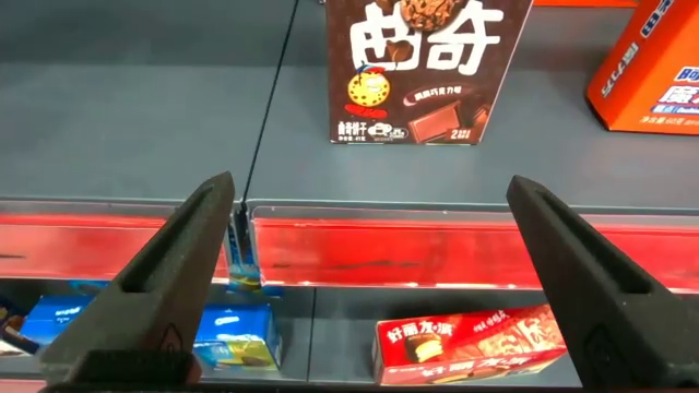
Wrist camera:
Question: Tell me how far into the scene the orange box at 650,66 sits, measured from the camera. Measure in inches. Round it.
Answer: 8 inches

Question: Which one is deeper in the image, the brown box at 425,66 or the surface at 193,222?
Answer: the brown box at 425,66

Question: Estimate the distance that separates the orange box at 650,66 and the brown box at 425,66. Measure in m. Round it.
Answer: 0.13 meters

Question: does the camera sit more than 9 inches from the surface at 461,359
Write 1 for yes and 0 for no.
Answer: 1

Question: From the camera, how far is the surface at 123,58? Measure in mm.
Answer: 277 millimeters

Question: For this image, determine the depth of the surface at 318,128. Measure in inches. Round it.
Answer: 9 inches

